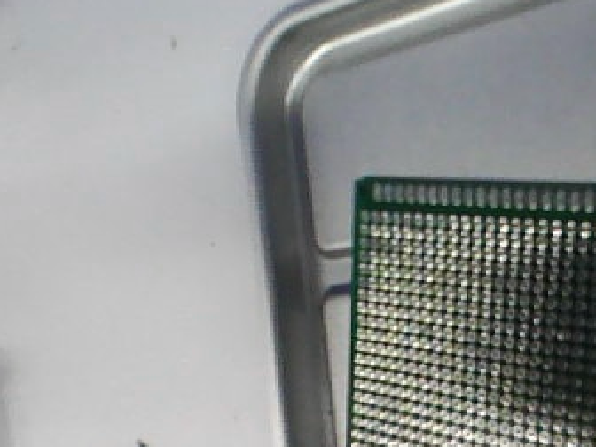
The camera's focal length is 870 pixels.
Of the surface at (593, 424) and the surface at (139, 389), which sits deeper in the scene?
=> The surface at (139, 389)
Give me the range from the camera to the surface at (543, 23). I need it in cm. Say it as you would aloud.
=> Fifteen centimetres
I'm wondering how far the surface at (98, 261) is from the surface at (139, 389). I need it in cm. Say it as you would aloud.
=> Four centimetres
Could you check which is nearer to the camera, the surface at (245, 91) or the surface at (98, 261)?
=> The surface at (245, 91)
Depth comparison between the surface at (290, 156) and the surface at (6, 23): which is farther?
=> The surface at (6, 23)
